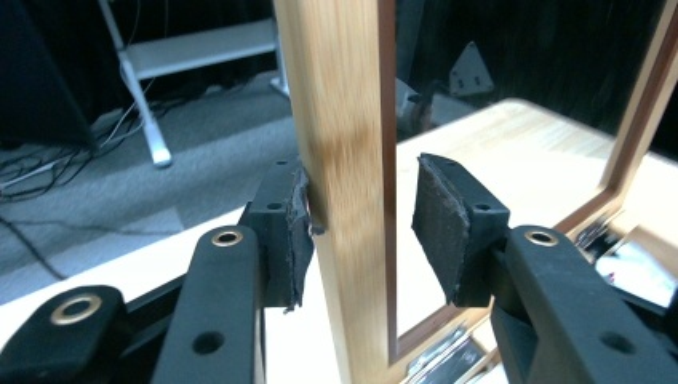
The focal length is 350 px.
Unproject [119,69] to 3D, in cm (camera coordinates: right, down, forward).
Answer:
(-105.4, -58.9, 165.1)

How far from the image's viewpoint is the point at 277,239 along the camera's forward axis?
0.270 ft

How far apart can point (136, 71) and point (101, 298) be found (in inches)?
71.86

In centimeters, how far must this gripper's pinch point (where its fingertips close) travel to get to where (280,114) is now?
181.8

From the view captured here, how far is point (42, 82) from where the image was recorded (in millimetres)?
1166

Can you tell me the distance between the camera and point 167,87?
1.869 m

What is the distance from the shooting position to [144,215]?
1275 mm

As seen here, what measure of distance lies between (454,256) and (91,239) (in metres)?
1.412

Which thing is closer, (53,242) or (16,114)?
(53,242)

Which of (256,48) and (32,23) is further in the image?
(256,48)

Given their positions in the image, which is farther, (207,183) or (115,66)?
(115,66)

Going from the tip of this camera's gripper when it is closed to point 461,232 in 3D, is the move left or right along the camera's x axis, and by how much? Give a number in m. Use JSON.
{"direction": "right", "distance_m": 0.020}

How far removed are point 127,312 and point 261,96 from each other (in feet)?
6.757

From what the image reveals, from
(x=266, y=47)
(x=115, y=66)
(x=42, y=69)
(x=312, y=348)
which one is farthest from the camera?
(x=266, y=47)

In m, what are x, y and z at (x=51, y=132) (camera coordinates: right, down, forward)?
(-1.107, -0.233, 1.327)

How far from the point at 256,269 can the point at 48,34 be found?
74.86 inches

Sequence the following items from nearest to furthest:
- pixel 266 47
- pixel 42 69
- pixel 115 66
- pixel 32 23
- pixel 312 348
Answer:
1. pixel 312 348
2. pixel 32 23
3. pixel 42 69
4. pixel 115 66
5. pixel 266 47

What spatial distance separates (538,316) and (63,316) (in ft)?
0.266

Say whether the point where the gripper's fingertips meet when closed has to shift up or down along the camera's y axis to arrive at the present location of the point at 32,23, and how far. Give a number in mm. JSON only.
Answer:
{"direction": "up", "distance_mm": 521}

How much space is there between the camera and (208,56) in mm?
1720

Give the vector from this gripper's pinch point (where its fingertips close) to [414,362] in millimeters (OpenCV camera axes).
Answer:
(24, 73, 41)

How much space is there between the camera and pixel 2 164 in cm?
148.4

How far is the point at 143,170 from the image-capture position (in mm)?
1477

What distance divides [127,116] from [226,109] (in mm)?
479

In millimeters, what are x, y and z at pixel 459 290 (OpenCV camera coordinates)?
(30, 25, 87)

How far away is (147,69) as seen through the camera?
1.585 metres

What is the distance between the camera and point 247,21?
1818 mm
